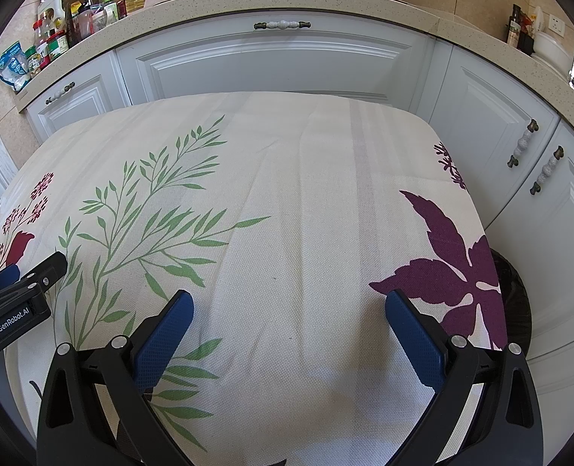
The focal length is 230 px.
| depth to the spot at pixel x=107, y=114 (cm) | 27.7 |
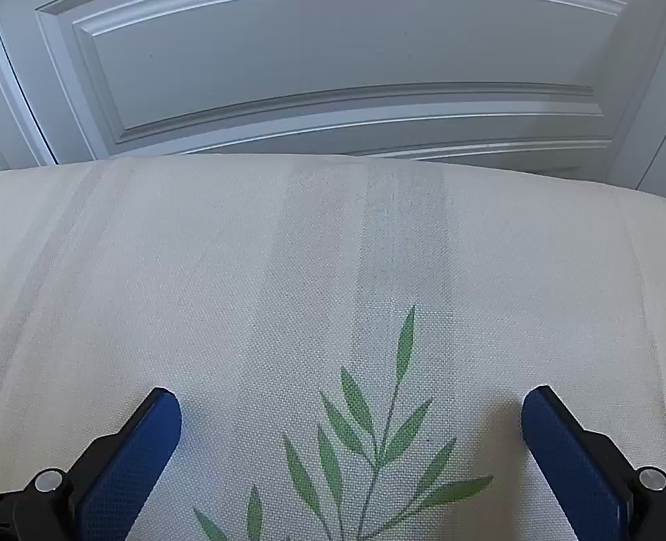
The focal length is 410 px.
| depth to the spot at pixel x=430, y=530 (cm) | 8.8 |
